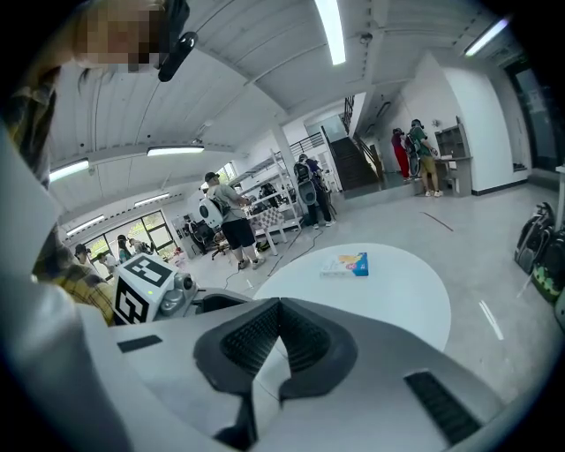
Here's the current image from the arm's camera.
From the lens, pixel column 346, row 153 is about 194.6 in away.
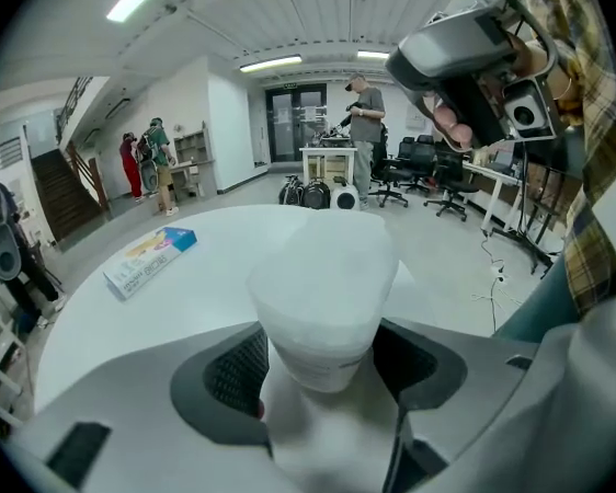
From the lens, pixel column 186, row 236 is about 8.6 in away.
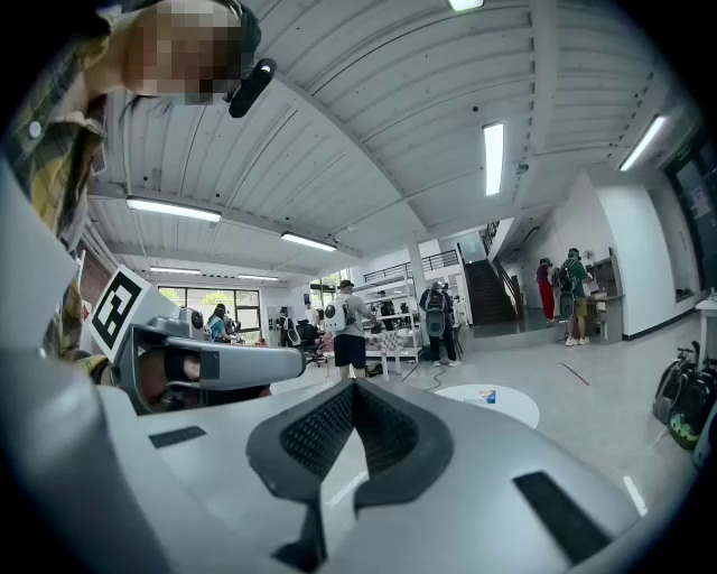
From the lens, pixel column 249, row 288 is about 194.6 in away.
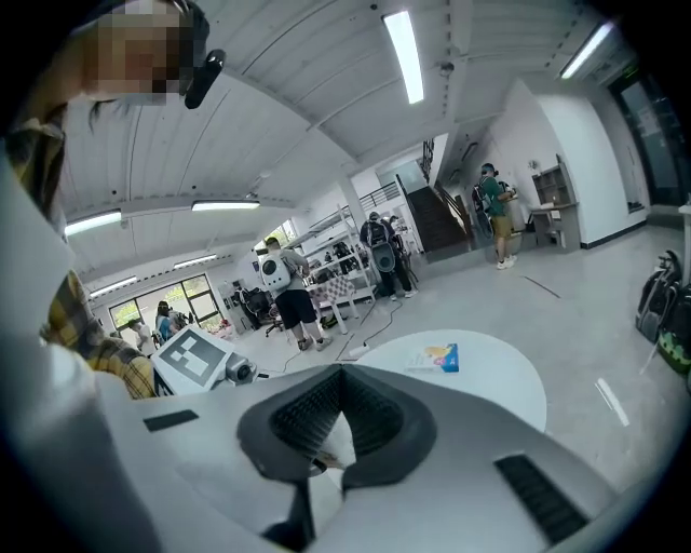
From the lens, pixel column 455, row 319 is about 60.4 in away.
